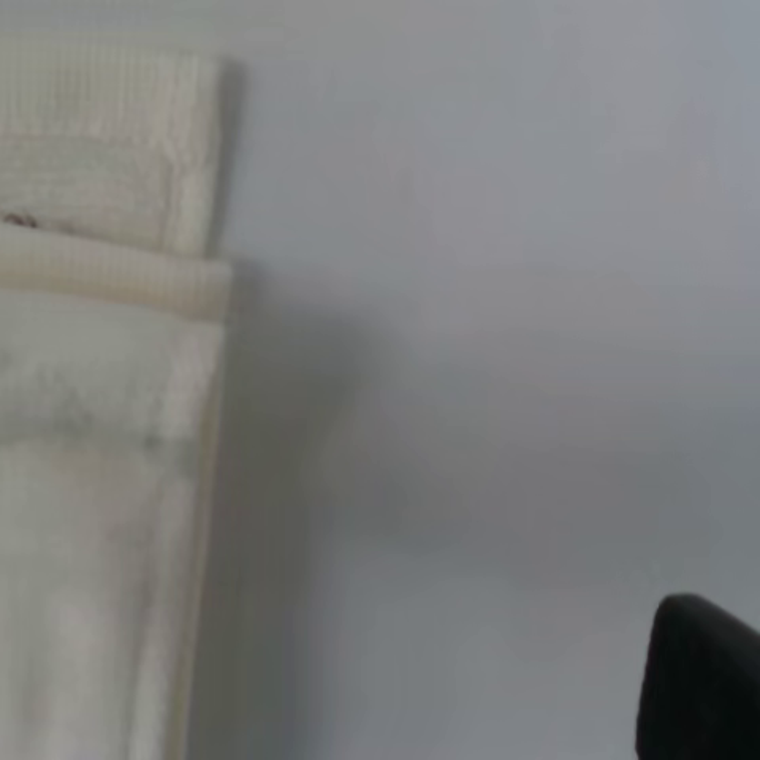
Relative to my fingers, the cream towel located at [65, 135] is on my left.
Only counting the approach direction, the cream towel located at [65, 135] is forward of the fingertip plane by 5.6 centimetres.
